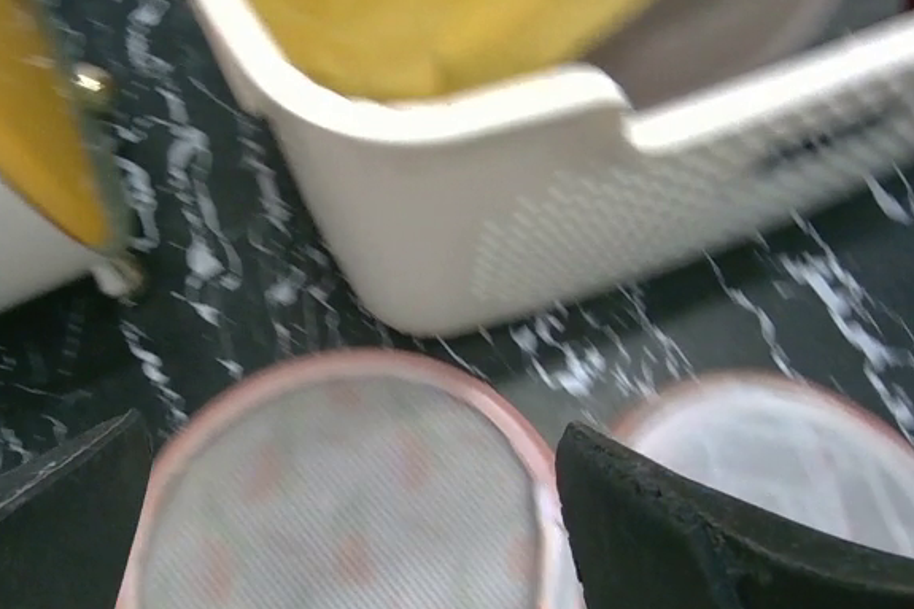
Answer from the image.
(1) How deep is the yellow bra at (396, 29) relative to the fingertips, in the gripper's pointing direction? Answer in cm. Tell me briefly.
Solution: About 13.7 cm along the axis.
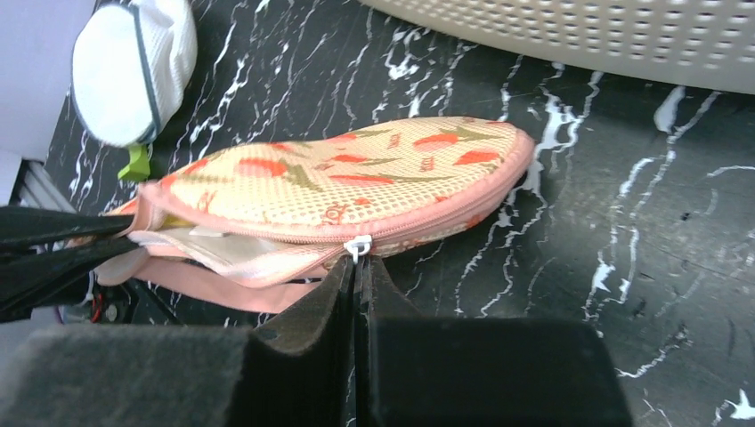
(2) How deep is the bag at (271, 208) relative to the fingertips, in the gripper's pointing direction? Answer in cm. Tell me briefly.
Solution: About 2.1 cm along the axis.
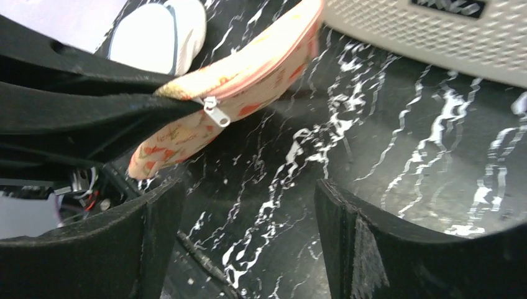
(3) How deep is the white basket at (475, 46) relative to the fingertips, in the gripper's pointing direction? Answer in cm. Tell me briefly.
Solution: About 14.2 cm along the axis.
